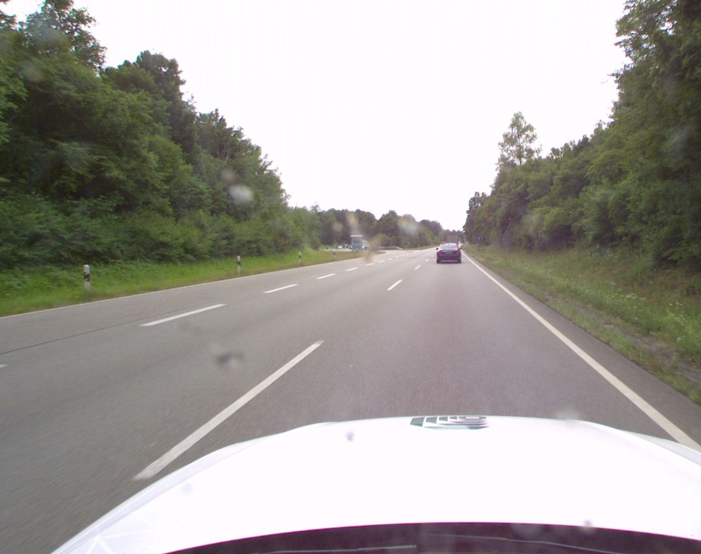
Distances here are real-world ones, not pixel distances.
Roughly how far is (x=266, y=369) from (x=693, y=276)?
36.5ft

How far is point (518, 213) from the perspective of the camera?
4325 cm

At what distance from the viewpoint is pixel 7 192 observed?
20800 millimetres

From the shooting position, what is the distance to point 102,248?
22.9m

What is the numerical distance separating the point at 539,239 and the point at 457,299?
22.1 meters

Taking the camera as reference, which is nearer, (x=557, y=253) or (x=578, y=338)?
(x=578, y=338)

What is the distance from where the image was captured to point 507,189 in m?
46.5

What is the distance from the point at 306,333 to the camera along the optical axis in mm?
8359

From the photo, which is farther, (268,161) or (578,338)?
(268,161)

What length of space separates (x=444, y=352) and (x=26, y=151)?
24.1 m

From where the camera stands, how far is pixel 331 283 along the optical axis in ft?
61.0

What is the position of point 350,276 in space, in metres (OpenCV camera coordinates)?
(0.18, -0.07, 22.85)

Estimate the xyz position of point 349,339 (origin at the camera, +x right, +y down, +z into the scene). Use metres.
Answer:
(0.05, 0.97, 7.68)

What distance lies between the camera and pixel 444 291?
47.3 feet

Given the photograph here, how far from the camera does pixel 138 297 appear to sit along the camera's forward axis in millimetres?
16127

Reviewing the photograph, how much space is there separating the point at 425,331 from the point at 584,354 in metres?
2.84

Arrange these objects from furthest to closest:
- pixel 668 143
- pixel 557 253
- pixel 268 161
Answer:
1. pixel 268 161
2. pixel 557 253
3. pixel 668 143

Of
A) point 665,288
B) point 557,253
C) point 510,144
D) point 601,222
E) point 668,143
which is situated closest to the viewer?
point 668,143

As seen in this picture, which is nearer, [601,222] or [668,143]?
[668,143]

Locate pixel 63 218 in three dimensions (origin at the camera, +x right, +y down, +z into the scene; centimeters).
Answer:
(-1172, -254, 2232)

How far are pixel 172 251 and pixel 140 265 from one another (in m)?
2.87

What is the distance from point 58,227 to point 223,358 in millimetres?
17074

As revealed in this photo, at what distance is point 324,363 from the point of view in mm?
6316
